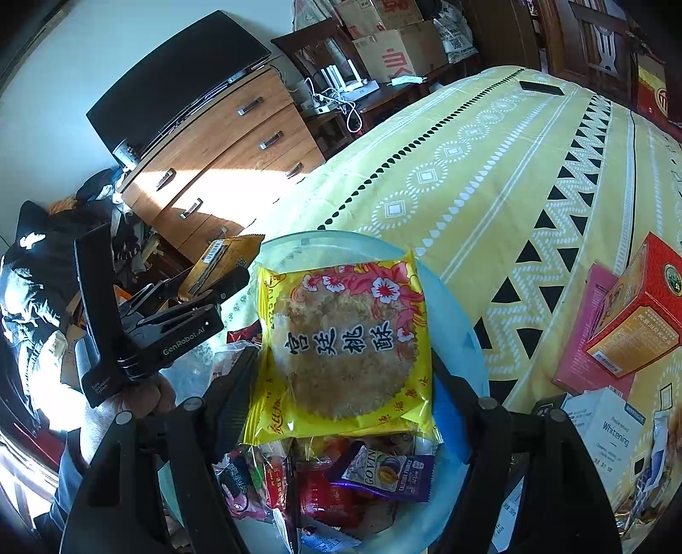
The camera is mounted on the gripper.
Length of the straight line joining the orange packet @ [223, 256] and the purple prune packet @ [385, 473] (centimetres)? 22.2cm.
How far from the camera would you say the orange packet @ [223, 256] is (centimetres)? 22.2cm.
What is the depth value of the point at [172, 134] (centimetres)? 68.5cm.
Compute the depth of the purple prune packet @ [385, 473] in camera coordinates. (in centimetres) 14.4cm.
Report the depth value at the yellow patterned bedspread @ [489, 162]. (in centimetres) 38.2cm.
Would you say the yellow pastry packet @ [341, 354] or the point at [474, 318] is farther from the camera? The point at [474, 318].
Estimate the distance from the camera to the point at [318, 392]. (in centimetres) 9.1cm.
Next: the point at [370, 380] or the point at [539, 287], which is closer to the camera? The point at [370, 380].
